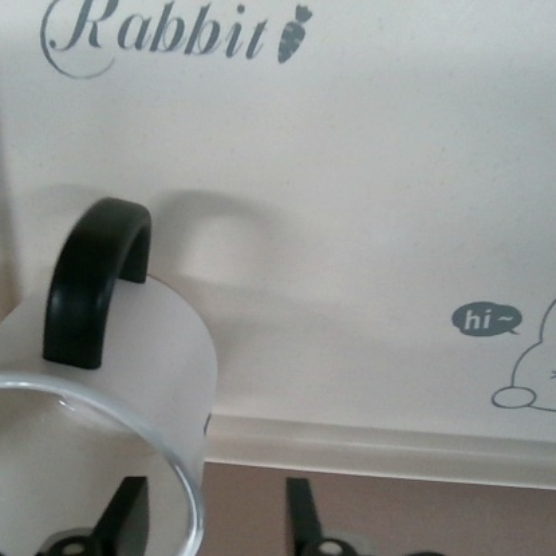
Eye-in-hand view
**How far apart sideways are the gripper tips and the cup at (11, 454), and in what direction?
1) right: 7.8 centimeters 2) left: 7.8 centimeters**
2

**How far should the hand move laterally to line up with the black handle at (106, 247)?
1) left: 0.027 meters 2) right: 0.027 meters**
1

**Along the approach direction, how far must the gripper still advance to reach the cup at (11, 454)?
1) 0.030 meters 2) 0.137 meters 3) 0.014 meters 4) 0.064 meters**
1

